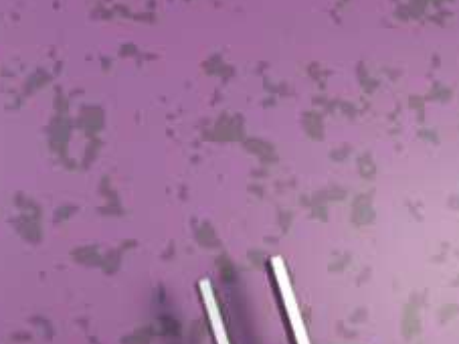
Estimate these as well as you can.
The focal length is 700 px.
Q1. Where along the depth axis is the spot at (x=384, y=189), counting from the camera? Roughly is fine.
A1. Around 14 cm

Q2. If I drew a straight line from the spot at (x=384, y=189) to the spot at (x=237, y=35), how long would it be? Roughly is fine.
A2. Around 4 cm

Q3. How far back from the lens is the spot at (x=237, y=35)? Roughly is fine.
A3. Around 14 cm

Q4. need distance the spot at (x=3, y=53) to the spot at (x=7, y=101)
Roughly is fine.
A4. Around 1 cm

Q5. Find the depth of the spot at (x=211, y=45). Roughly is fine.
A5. Around 14 cm

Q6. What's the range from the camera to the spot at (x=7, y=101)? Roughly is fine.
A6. Around 13 cm

